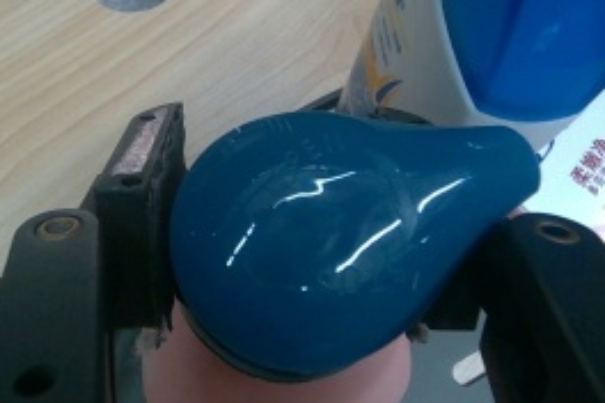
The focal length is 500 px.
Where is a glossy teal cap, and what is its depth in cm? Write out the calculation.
Location: (338, 204)
Endpoints: (173, 234), (460, 260)
Size in pixels = sqrt((460 - 173)^2 + (260 - 234)^2) = 288 px
Physical size: about 4.5 cm
Distance from the camera = focal length * physical size / size in pixels = 500 * 4.5 / 288 = 7.8 cm
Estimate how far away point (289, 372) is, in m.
0.074
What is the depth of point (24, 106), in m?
0.238
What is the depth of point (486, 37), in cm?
7.9
